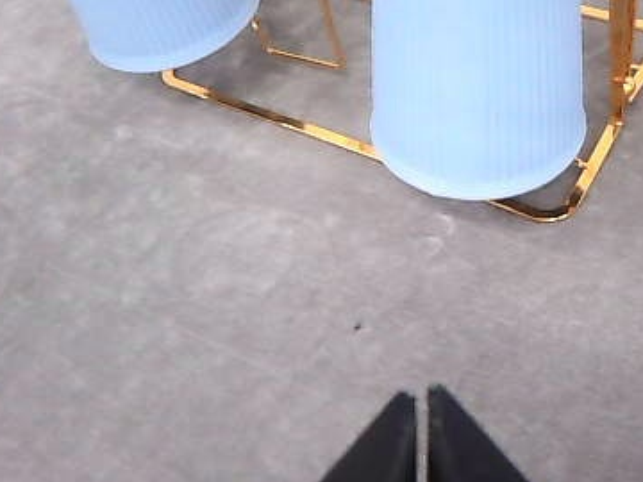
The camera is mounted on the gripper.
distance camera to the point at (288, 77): 40.5 cm
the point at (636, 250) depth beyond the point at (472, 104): 4.4 cm
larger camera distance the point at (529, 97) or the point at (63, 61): The point at (63, 61)
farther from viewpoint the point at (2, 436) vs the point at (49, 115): The point at (49, 115)
